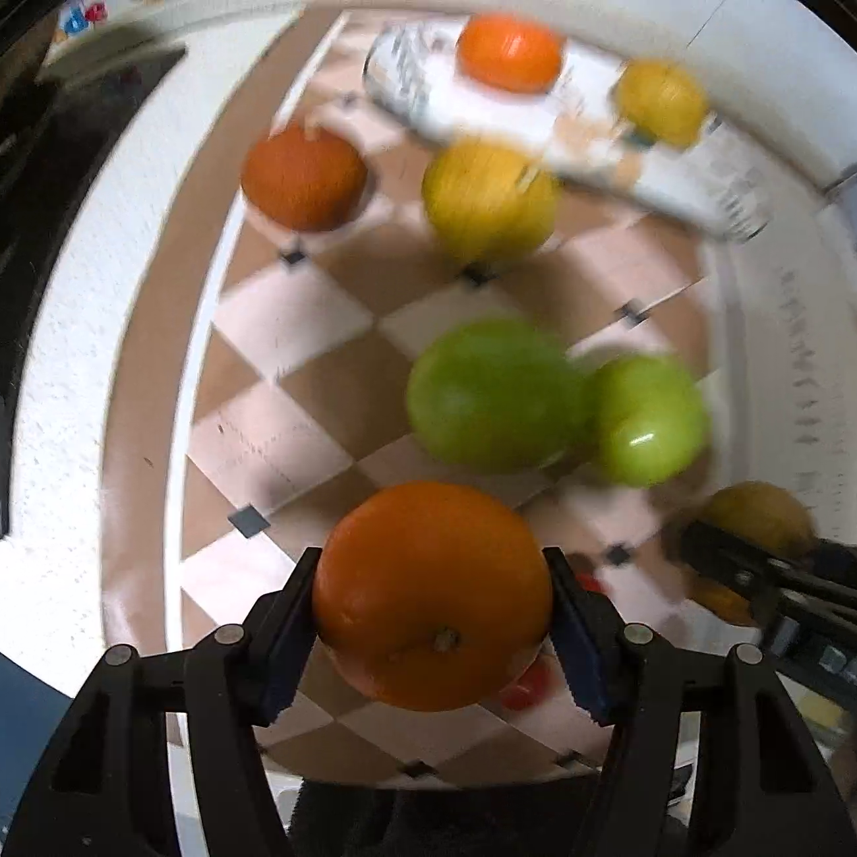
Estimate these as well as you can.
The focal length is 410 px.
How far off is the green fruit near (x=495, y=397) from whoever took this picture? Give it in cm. 12.0
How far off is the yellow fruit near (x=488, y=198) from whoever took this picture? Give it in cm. 12.4
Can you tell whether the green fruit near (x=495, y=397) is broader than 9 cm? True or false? False
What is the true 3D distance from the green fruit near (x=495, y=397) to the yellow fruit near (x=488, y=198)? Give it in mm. 74
